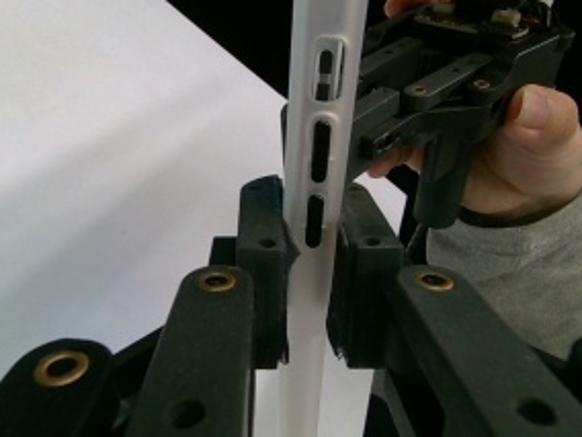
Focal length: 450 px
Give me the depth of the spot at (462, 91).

19.8cm

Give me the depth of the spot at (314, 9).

7.7cm

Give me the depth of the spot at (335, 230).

9.3cm

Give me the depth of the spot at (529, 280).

30.5cm

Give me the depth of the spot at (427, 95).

18.4cm

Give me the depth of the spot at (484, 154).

26.4cm

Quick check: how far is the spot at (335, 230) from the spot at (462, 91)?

13.7cm

